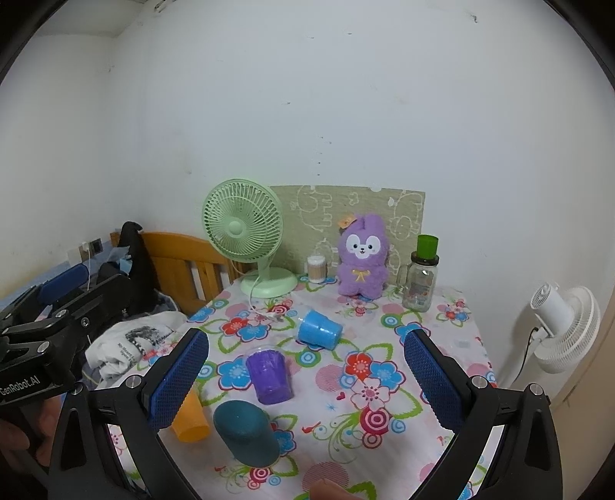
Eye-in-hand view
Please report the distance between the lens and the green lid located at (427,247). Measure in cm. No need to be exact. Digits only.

49

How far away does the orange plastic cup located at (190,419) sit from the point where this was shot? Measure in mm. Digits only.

246

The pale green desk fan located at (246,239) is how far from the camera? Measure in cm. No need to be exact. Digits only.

55

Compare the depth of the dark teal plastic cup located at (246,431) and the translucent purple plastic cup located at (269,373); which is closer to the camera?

dark teal plastic cup

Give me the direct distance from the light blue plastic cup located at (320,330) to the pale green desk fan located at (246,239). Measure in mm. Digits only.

274

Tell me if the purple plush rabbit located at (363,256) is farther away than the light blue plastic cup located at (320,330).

Yes

